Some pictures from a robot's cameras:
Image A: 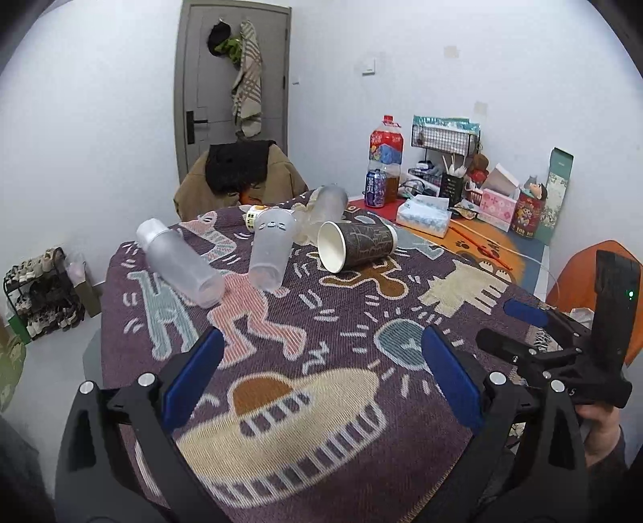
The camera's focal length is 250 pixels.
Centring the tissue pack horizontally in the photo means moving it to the left.
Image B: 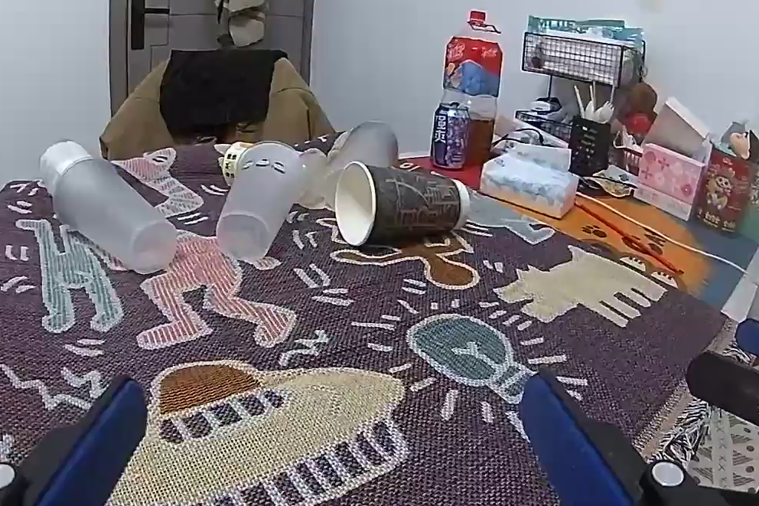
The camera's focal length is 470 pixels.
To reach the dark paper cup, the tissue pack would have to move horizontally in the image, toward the left.
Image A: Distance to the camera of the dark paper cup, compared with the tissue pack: closer.
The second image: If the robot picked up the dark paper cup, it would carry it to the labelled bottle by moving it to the left in the frame.
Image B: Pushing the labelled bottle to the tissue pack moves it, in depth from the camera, farther
